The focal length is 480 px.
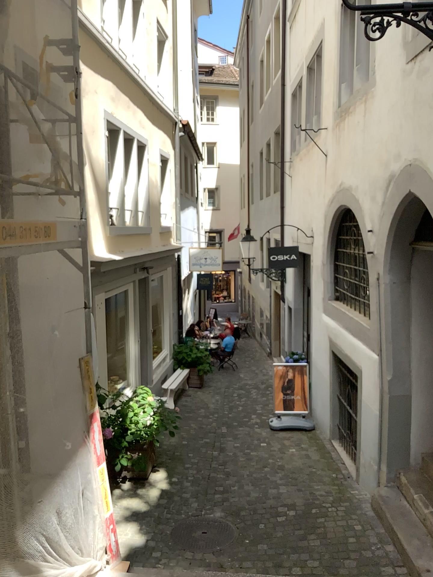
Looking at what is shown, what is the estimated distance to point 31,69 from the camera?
9.19 feet

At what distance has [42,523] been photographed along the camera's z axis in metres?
2.87

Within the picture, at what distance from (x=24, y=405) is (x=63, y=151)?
168 centimetres

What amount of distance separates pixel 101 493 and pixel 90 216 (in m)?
2.38

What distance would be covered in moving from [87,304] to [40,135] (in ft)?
5.04

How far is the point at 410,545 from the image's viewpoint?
4.24m

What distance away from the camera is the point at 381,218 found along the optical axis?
4766 millimetres

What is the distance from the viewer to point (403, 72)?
4.24m

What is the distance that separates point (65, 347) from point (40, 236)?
91 cm

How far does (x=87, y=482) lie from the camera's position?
3742mm

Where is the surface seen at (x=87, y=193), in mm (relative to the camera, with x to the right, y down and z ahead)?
(-1053, -757, 3887)

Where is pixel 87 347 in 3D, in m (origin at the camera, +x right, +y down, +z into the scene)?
(-1.09, 0.51, 4.02)

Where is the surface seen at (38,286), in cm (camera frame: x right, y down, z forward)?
(-107, 0, 286)

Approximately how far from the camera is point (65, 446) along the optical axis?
338cm

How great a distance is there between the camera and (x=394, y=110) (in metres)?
4.47

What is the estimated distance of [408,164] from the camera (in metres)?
4.29
